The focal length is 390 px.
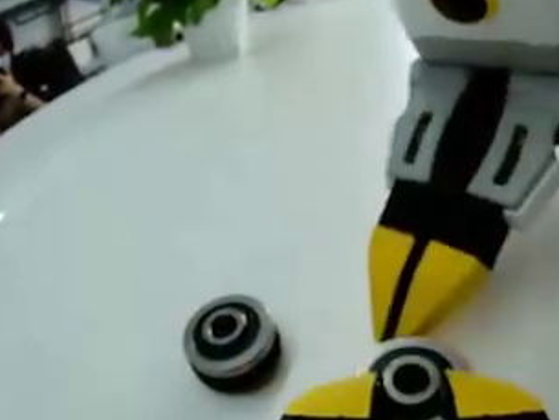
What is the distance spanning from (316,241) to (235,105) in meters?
0.293

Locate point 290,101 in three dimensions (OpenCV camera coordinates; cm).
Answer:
(0.9, -12.1, 43.1)

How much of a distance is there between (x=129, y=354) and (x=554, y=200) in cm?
26.0

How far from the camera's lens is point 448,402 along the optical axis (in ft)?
0.301

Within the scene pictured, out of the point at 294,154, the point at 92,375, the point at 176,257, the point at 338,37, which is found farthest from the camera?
the point at 338,37

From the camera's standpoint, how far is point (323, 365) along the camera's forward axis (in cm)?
15.3

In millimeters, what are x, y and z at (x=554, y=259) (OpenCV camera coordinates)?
(136, 27, 160)

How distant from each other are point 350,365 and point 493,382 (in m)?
0.070

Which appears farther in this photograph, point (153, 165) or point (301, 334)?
point (153, 165)

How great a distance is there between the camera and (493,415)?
2.93 inches

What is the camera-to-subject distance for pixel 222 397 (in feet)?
0.500

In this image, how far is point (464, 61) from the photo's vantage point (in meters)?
0.143

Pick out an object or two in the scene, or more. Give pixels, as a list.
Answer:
- wheel [413, 387]

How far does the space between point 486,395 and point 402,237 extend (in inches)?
2.98

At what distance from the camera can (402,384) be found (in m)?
0.116

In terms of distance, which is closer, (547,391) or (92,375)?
(547,391)

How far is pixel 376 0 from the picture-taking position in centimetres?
126.6

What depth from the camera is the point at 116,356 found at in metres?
0.183
